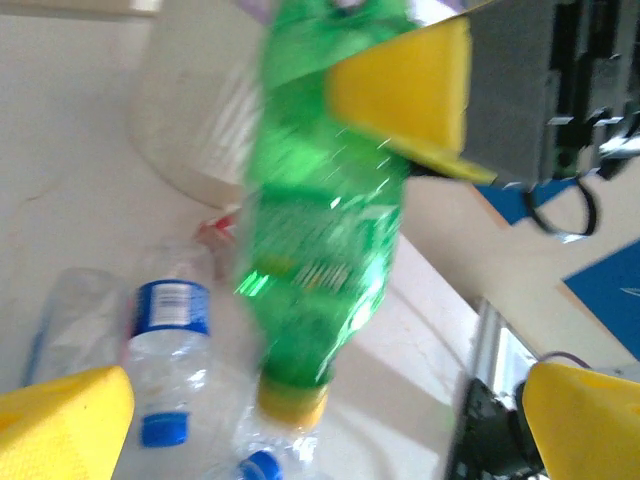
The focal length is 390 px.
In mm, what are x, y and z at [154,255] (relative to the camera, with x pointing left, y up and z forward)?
(136, -13, 320)

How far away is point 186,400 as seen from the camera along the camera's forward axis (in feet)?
0.91

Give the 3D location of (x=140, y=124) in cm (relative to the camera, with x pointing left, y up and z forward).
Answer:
(19.3, 12.3, 41.9)

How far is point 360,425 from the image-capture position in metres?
0.40

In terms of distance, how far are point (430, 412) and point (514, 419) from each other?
91 millimetres

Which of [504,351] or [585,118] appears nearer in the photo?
[585,118]

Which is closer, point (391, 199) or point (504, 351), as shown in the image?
point (391, 199)

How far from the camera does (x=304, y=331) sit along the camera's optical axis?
5.41 inches

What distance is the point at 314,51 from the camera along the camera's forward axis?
11.7cm

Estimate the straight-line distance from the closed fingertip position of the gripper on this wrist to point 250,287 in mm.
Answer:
49

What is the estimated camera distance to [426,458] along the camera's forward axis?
1.387 feet

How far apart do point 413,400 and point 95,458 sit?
0.44 meters

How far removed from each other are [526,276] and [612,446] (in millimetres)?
689

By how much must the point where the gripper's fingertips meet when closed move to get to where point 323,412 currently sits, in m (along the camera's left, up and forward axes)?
(-0.001, -0.133, 0.287)

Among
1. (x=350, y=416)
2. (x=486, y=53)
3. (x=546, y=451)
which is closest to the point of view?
(x=546, y=451)

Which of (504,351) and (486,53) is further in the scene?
(504,351)

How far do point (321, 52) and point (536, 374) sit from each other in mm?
103

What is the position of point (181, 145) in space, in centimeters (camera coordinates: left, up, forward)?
(14.1, 9.5, 39.9)

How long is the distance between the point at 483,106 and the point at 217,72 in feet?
0.93

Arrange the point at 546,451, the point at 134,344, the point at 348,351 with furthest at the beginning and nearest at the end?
the point at 348,351 → the point at 134,344 → the point at 546,451

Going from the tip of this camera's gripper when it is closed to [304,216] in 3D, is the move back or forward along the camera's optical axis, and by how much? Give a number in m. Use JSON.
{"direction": "forward", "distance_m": 0.026}

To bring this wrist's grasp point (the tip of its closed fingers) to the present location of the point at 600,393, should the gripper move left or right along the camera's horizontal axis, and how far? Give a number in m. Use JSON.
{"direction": "right", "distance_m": 0.052}

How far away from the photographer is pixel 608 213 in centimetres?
58.9

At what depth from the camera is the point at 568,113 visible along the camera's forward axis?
0.13 m

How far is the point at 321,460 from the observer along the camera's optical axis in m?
0.35

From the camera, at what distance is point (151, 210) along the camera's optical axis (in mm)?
398
